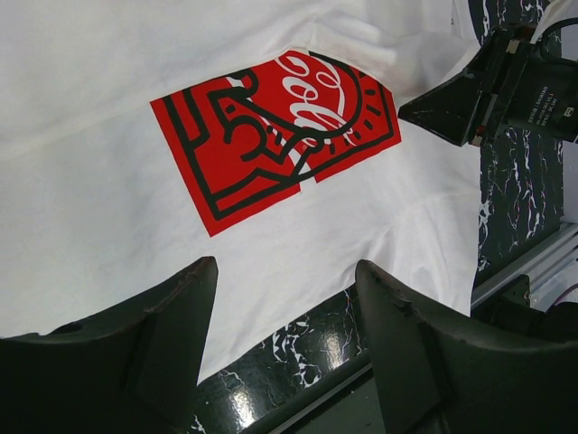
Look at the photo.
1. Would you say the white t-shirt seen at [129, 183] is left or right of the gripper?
Left
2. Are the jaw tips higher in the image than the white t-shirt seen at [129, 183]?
No
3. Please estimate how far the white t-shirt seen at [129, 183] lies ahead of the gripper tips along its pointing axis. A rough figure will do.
12 cm
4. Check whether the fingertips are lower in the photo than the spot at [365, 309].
No
